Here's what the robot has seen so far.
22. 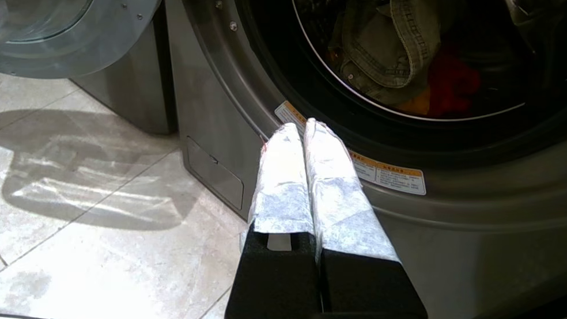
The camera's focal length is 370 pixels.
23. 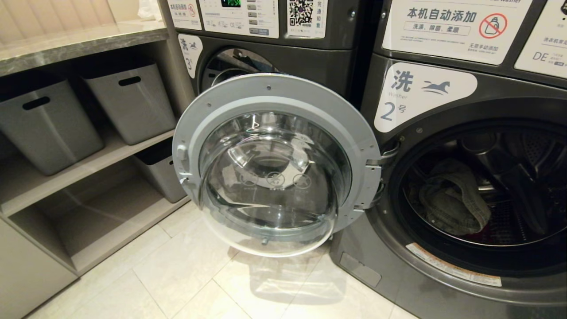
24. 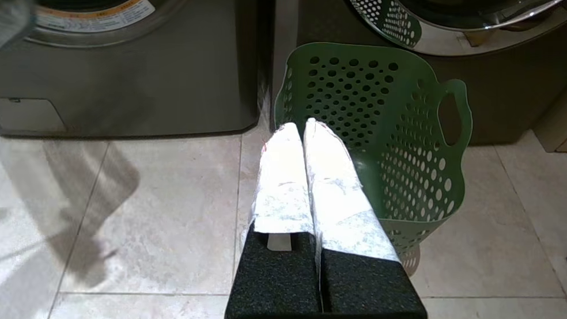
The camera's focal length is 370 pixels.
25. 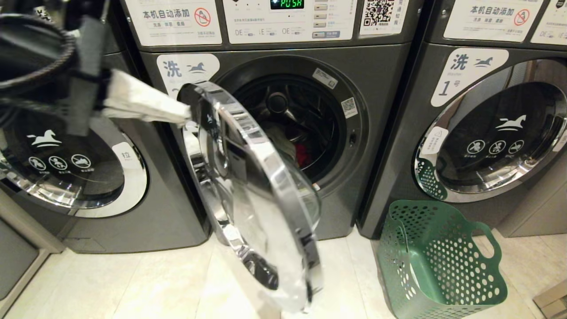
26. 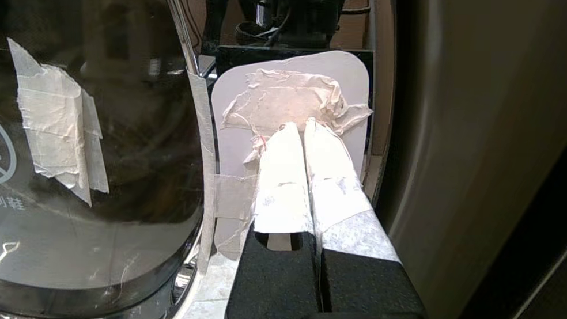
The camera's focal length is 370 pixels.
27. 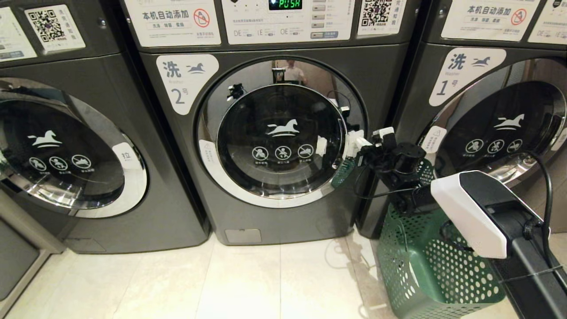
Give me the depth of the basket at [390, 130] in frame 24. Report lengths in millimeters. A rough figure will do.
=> 836 mm
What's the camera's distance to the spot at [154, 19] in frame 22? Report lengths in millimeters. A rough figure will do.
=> 660 mm
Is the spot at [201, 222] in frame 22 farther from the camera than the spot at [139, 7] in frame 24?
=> yes
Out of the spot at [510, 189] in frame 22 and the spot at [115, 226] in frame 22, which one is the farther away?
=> the spot at [115, 226] in frame 22
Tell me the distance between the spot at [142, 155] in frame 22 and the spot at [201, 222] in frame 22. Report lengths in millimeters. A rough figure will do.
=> 235 mm
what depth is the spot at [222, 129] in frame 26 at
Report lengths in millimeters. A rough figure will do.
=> 136 mm
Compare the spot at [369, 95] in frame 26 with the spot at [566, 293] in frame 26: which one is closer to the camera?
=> the spot at [369, 95] in frame 26
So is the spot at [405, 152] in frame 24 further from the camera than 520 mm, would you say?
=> yes
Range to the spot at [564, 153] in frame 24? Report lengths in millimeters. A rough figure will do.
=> 1004 mm
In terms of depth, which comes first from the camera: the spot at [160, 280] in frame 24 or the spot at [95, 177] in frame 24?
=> the spot at [160, 280] in frame 24
